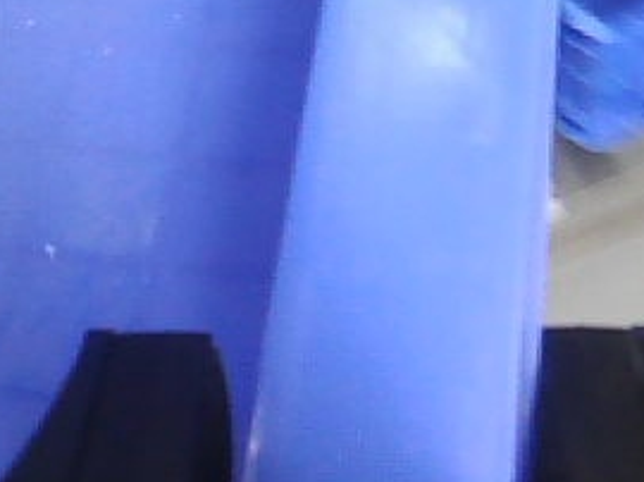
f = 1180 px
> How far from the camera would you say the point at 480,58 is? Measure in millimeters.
About 112 millimeters.
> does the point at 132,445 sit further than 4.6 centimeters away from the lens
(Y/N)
Y.
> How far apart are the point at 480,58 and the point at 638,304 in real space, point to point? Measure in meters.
About 0.963 meters.
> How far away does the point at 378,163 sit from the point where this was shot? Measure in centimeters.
About 10.6 centimeters.
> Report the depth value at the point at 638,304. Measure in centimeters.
About 103.7 centimeters.
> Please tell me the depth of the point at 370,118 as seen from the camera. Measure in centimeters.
About 10.8 centimeters.
